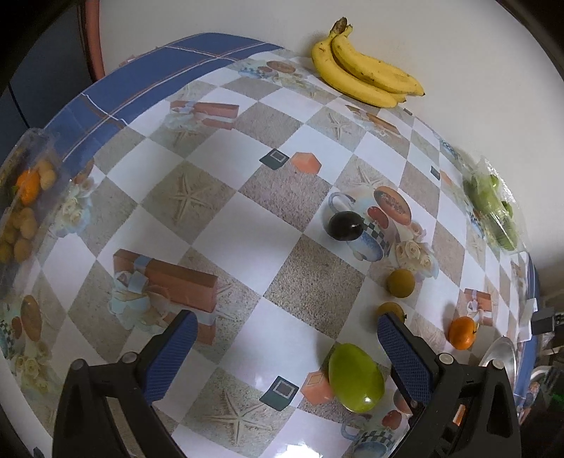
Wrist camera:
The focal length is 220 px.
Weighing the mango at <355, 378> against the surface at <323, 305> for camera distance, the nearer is the mango at <355, 378>.
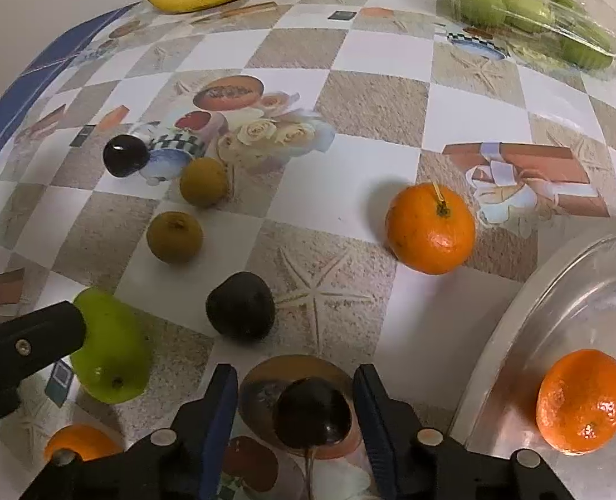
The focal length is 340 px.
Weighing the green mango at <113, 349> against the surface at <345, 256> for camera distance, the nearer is the green mango at <113, 349>.
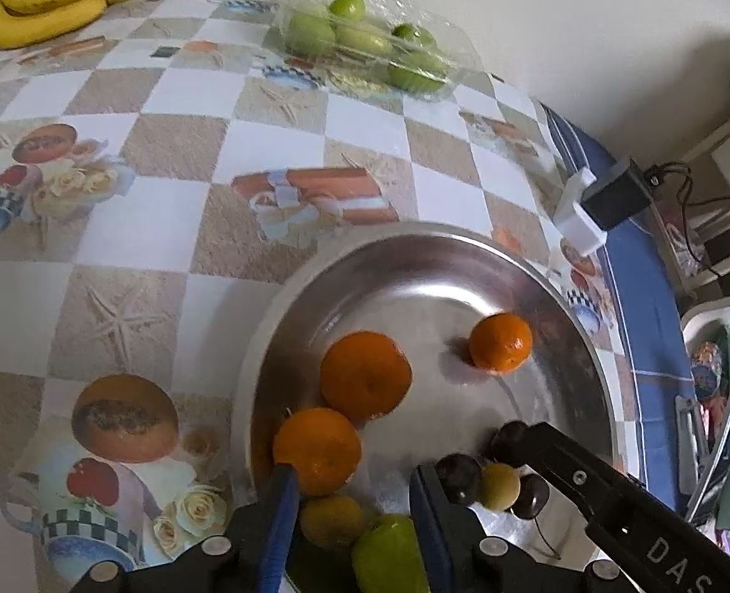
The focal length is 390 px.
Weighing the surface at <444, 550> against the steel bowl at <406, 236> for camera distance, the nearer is the surface at <444, 550>.
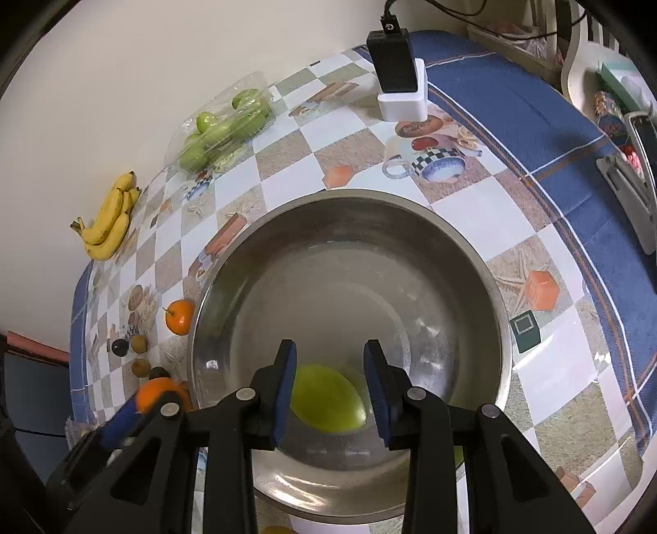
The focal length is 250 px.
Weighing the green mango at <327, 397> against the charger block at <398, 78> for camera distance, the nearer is the green mango.
